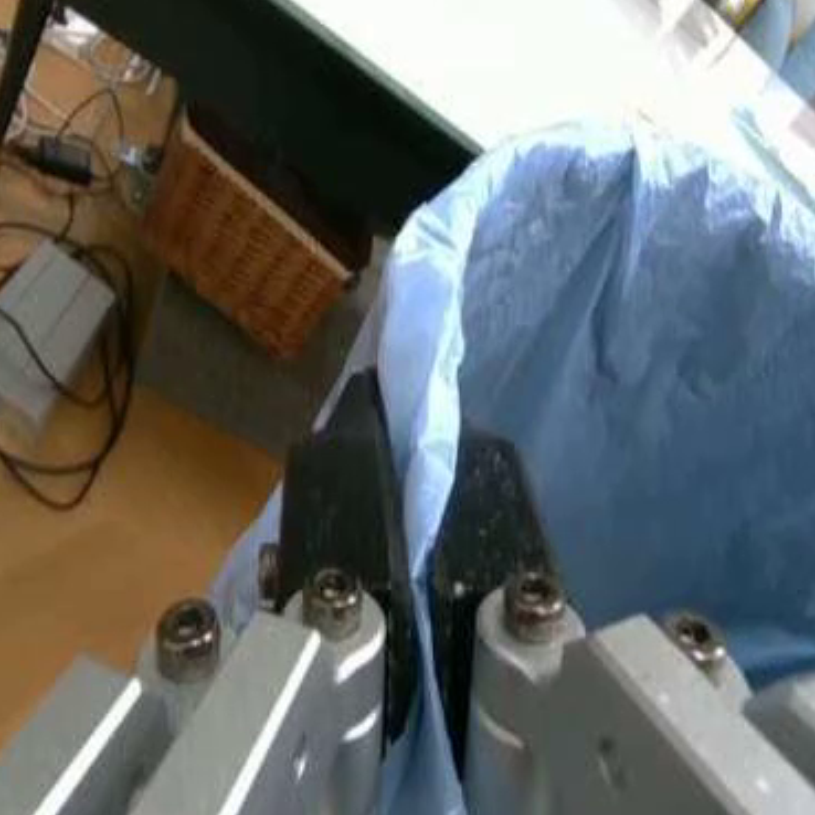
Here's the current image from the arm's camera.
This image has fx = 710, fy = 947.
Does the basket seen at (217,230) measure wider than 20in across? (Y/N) N.
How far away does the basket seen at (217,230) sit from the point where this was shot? About 105.4cm.
